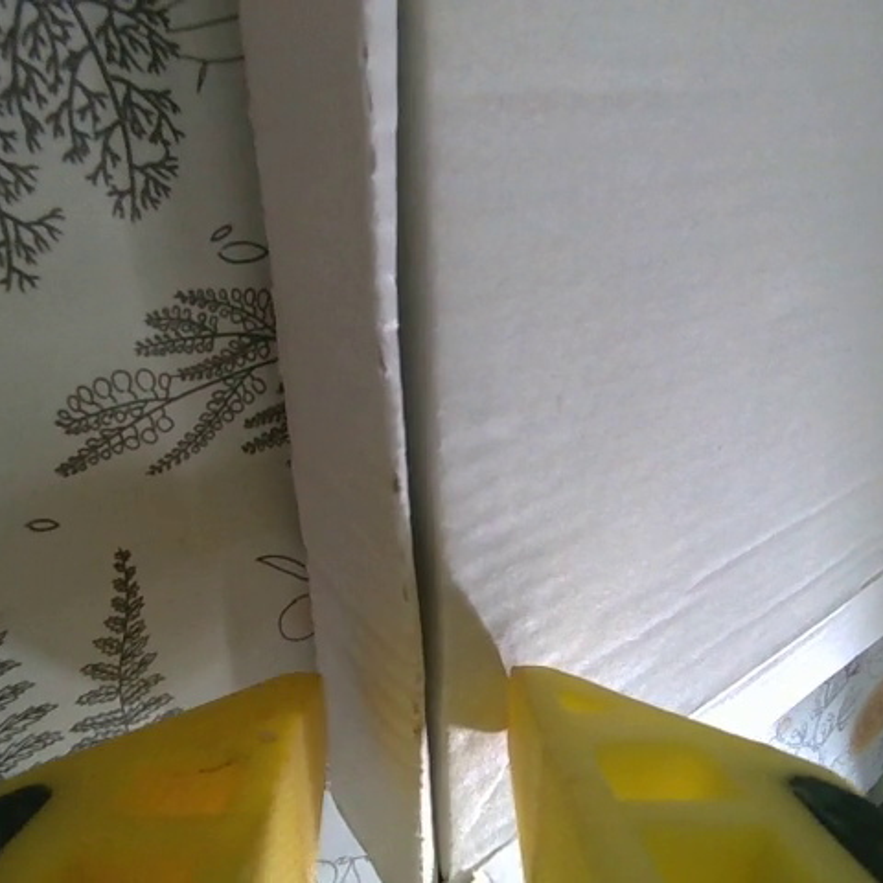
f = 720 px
For alignment with the cardboard at (694, 221), the direction of travel is right.
The camera is separated from the cardboard at (694, 221) by 5 inches.
Looking through the wrist camera, the vertical separation between the gripper's forward line and the cardboard at (694, 221) is 2 inches up.
